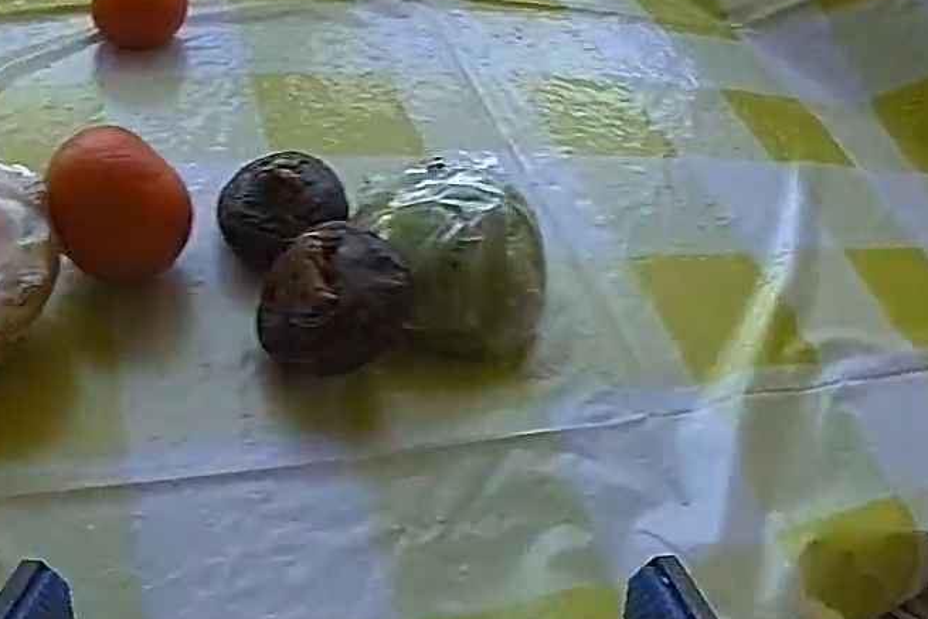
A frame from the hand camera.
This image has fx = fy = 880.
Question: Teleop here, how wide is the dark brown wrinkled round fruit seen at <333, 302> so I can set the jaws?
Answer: 37 mm

